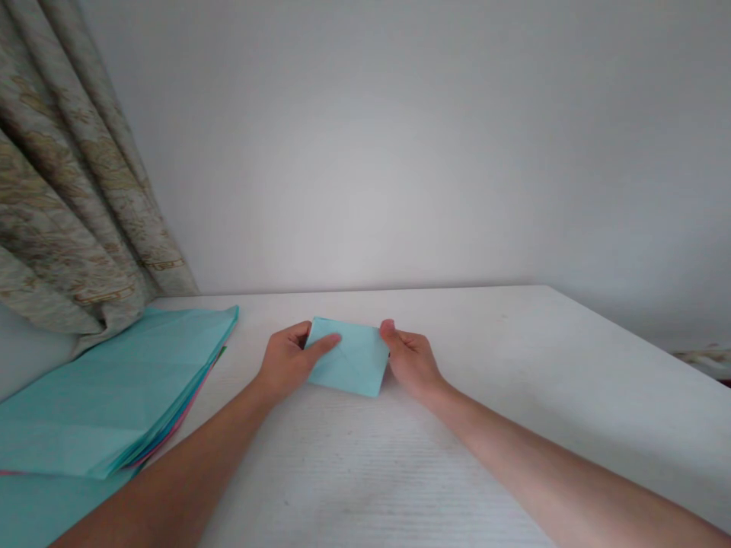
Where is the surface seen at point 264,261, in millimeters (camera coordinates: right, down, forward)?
(-268, -45, 591)

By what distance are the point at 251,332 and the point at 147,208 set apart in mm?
328

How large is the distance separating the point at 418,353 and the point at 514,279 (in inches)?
16.95

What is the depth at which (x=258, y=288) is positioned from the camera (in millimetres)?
521

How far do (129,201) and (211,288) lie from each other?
11.71 inches

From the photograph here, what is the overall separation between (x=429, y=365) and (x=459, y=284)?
34.4 centimetres

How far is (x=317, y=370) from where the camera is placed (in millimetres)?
303

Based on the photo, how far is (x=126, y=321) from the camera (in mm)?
362

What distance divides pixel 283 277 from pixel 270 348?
1.048 feet

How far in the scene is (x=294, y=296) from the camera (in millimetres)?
513

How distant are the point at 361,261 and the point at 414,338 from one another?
30.5cm

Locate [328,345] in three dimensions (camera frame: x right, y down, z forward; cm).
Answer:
(-4.7, 11.7, 29.3)

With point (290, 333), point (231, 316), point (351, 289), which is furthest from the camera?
point (351, 289)

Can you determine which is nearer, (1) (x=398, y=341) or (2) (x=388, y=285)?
(1) (x=398, y=341)

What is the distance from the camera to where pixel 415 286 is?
1.866ft

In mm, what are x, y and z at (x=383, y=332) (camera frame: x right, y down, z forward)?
(19, 94, 300)

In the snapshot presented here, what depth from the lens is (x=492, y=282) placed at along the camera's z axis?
0.597 metres

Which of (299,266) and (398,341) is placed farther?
(299,266)

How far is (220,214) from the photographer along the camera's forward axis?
62.7 centimetres

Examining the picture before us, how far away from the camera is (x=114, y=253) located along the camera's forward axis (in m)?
0.293

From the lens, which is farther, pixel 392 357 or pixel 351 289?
pixel 351 289

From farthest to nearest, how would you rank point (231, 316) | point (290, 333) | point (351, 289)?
1. point (351, 289)
2. point (231, 316)
3. point (290, 333)

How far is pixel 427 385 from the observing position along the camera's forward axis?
0.279 m
